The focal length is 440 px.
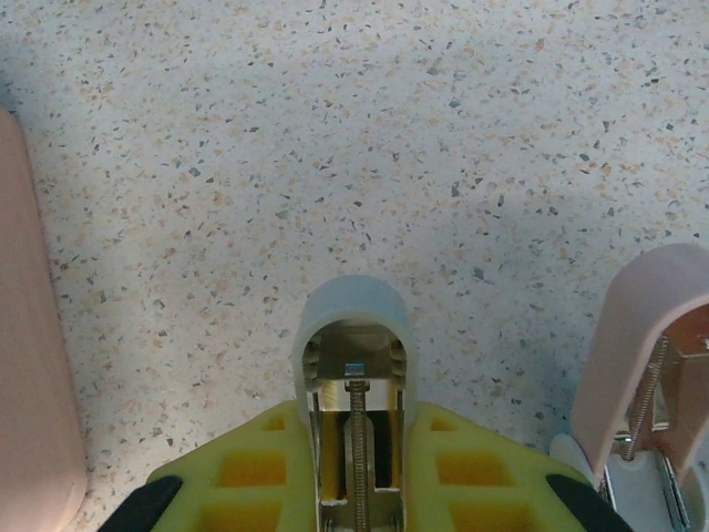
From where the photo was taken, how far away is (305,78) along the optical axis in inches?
6.86

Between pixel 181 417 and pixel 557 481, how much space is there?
11.7cm

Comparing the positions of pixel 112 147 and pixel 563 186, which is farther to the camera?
pixel 112 147

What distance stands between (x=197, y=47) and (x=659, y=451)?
0.703 ft

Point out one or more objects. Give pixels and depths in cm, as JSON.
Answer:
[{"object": "stapler", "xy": [352, 321], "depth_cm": 7.6}]

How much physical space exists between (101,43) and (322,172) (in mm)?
122

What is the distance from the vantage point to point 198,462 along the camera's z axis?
6.8 centimetres

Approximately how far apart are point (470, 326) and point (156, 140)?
0.457 feet

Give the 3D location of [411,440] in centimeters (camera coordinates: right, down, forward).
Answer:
(1.0, 2.9, 7.5)

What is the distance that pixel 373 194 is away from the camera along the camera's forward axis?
6.16 inches

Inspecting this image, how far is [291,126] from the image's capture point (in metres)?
0.168

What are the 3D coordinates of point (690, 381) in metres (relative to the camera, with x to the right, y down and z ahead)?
(0.067, 0.022, 0.086)

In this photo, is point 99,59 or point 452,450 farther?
point 99,59

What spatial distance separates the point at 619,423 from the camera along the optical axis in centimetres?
9.2

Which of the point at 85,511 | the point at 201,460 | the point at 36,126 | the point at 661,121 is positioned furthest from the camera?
the point at 36,126

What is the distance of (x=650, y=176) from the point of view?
150 millimetres

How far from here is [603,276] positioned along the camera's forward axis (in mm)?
141

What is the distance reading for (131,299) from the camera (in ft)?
0.499
